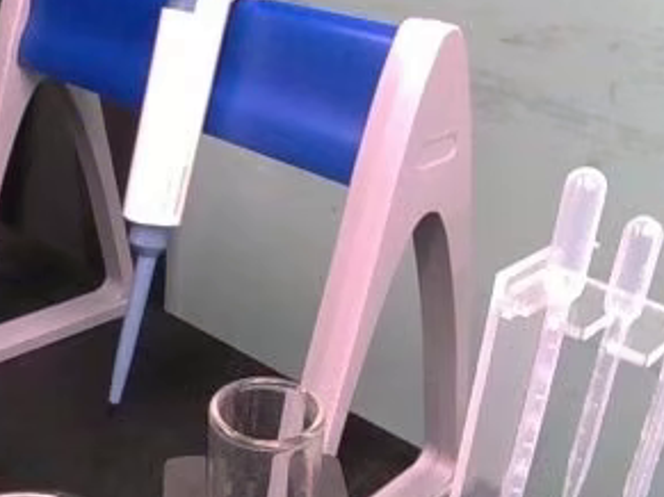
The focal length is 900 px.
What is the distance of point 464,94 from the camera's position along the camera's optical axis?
1.274ft

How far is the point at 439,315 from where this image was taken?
0.463 meters

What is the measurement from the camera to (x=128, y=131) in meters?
1.001

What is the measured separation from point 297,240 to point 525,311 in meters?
0.634

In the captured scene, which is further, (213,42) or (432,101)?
(213,42)

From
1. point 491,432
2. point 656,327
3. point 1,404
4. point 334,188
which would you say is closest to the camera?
point 656,327

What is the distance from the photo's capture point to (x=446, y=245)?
424 mm

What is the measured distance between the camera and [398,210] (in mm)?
376

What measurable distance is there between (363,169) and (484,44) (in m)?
0.454

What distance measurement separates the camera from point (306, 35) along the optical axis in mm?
398

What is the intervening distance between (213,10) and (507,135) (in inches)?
17.60

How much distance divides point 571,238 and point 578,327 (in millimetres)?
34

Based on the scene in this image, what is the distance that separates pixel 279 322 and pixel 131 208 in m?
0.634

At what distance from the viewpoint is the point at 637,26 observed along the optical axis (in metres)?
0.715

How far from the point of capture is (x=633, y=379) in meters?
0.802

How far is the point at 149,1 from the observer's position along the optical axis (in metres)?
0.456

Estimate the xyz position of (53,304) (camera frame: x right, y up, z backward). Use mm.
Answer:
(-216, -44, -679)

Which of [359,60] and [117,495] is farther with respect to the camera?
[117,495]

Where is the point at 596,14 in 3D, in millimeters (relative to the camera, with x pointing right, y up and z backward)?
(202, 182, -729)

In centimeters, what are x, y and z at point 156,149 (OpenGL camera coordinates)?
(-8.2, 4.7, -41.3)

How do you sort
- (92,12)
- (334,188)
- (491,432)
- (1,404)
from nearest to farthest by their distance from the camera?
(491,432), (92,12), (1,404), (334,188)

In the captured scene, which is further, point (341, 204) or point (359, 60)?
point (341, 204)

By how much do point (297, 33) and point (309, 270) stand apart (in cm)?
60.3
